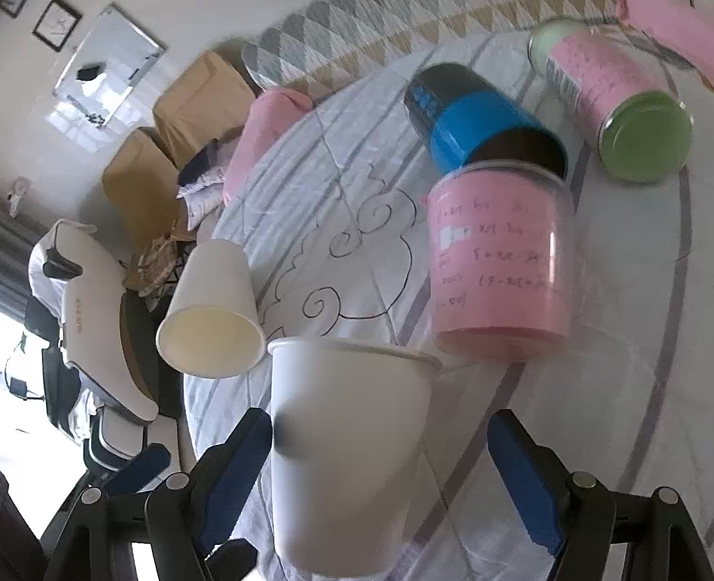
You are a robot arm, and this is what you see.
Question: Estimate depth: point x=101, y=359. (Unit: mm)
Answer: Approximately 1073 mm.

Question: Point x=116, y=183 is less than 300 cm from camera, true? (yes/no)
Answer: Yes.

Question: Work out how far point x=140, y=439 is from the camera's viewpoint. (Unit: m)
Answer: Approximately 1.128 m.

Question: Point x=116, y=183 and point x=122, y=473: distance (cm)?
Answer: Approximately 185.7 cm.

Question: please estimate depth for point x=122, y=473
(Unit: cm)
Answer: Approximately 13.4 cm.

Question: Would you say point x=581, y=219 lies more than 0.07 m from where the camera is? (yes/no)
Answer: Yes.

